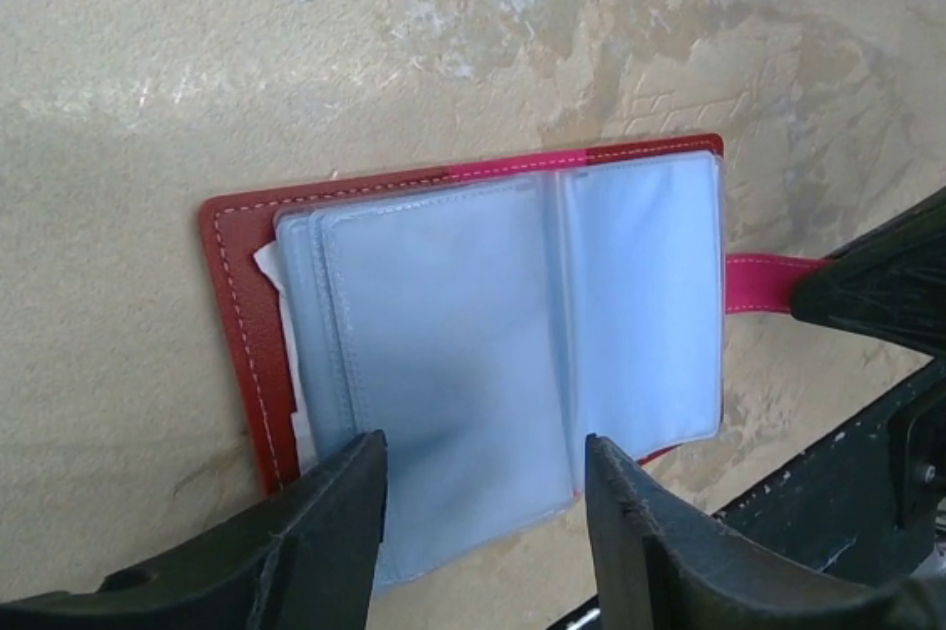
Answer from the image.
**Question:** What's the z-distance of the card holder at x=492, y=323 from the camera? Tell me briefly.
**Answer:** The camera is 164 mm from the card holder at x=492, y=323.

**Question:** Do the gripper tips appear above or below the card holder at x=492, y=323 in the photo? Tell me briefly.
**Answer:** In the photo, the gripper tips are below the card holder at x=492, y=323.

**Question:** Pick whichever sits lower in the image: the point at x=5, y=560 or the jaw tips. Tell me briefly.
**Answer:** The point at x=5, y=560 is lower in the image.

